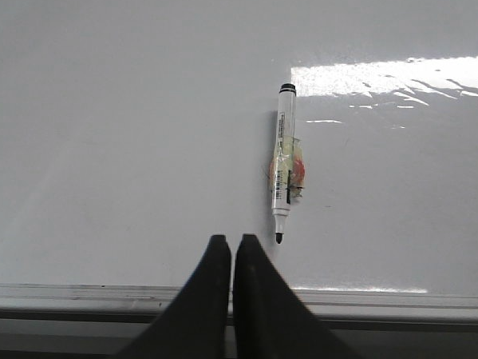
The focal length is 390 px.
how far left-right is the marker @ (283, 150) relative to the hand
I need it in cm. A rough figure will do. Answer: 4 to the right
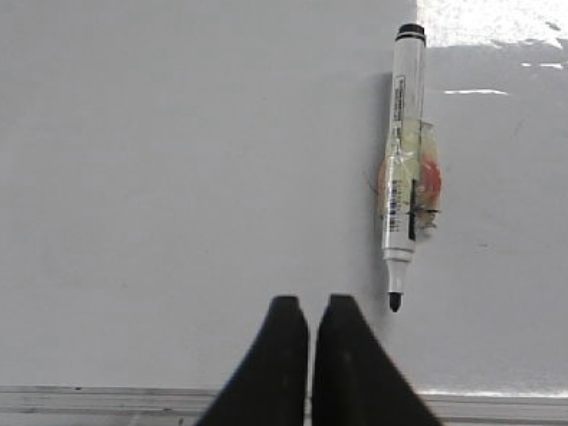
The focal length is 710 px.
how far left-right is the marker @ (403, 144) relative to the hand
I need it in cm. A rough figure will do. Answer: 4 to the right
